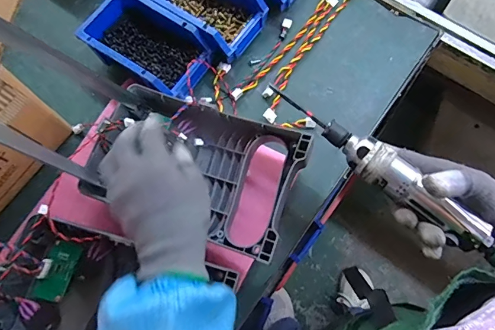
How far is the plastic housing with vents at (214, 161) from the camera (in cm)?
49.7
